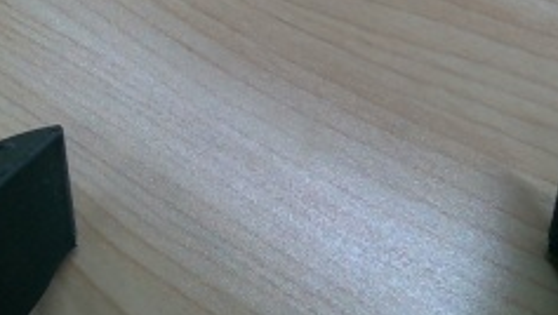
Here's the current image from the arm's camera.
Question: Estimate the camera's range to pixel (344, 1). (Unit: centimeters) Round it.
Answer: around 13 centimeters

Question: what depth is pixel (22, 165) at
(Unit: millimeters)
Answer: around 73 millimeters

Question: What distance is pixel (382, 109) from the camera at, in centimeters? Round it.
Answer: around 12 centimeters

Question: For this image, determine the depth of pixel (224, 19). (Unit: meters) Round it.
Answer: around 0.13 meters

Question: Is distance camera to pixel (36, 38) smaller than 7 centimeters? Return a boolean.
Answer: false

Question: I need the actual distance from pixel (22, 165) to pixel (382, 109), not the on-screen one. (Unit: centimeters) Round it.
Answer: around 8 centimeters

